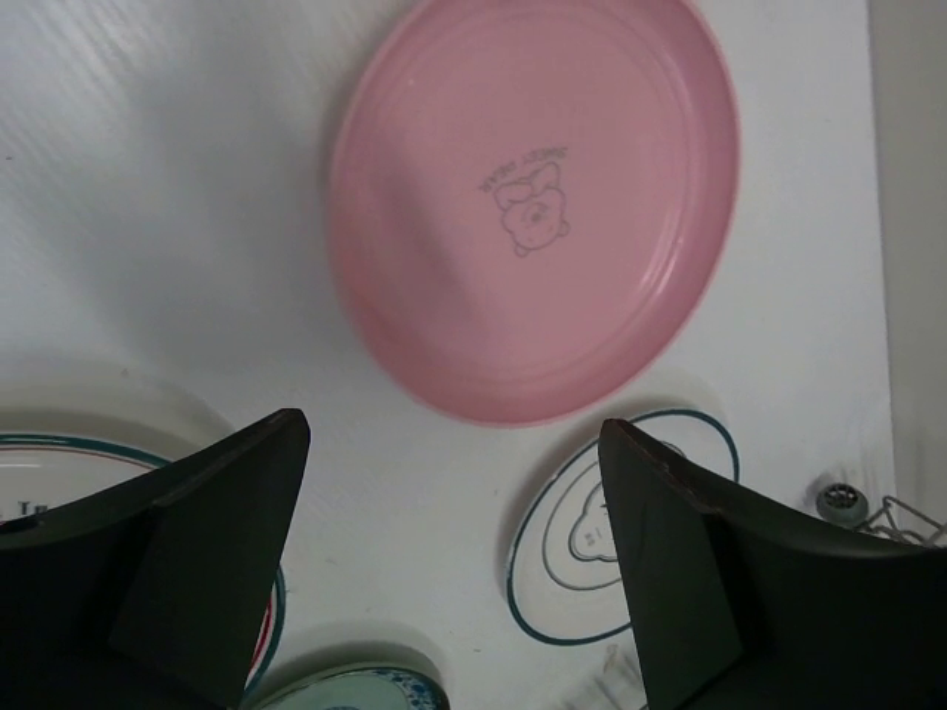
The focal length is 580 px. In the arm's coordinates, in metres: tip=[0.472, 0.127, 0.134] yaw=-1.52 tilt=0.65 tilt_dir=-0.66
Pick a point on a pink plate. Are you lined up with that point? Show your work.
Pink plate: at (537, 163)
Spot straight below the gripper: (346, 310)
Gap right in the image ≈ 0.093 m
Gap up in the image ≈ 0.052 m
Image right, in the arm's axes = (cos(yaw), sin(yaw)) = (cos(-1.52), sin(-1.52)) = (0.051, -0.999)
Image up, in the arm's axes = (-sin(yaw), cos(yaw)) = (0.999, 0.051)
Move = gap right × image right + gap up × image up = 0.093 × (0.051, -0.999) + 0.052 × (0.999, 0.051) = (0.057, -0.090) m
Goal = tip + move = (0.472, 0.127) + (0.057, -0.090) = (0.529, 0.037) m
Length of the move = √(0.057² + (-0.090)²) = 0.107 m
Lined up (within 0.02 m)? 0.107 ≥ 0.02, so no
